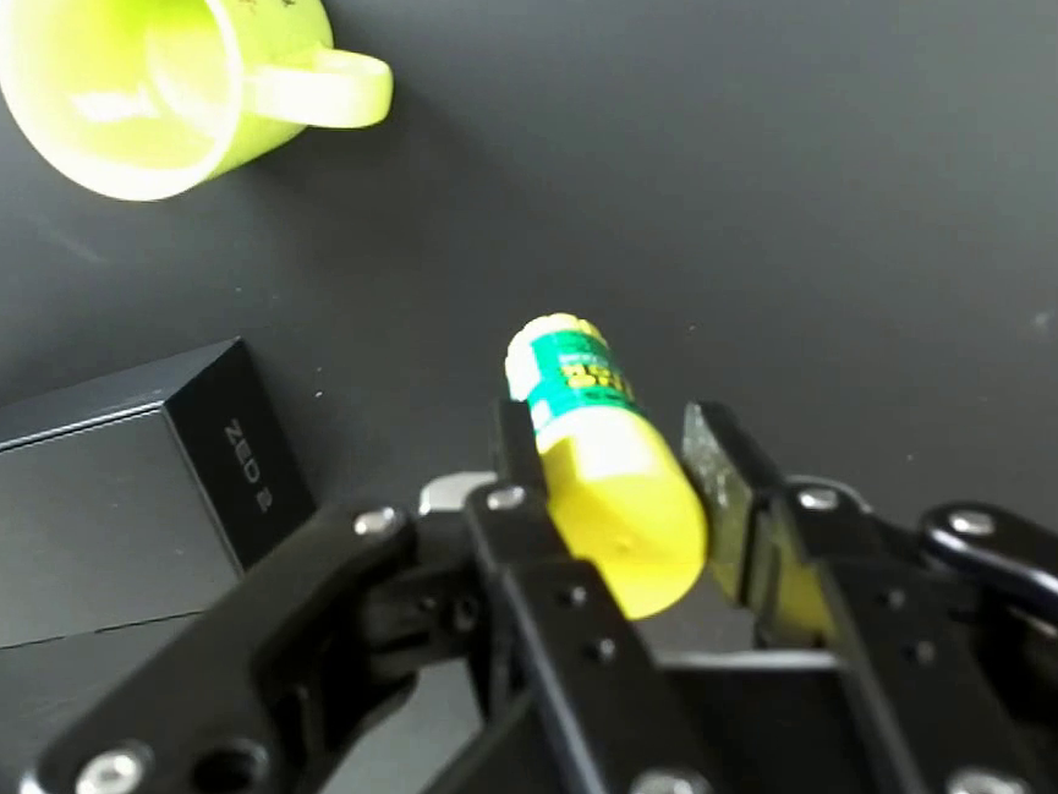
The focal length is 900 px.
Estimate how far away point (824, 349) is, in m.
0.38
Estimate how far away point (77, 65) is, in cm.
33.0
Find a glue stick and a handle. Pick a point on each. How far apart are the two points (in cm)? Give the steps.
Glue stick: at (620, 493), depth ≈ 15.5 cm
Handle: at (332, 92), depth ≈ 30.2 cm
Gap across the image ≈ 13.3 cm
Depth gap = 30.2 − 15.5 = 14.7 cm
Straight-line distance = √(gap across the image² + depth gap²) = √(13.3² + 14.7²) = 19.8 cm
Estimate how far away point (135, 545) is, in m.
0.39
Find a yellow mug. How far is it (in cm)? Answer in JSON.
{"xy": [169, 61], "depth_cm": 37.3}
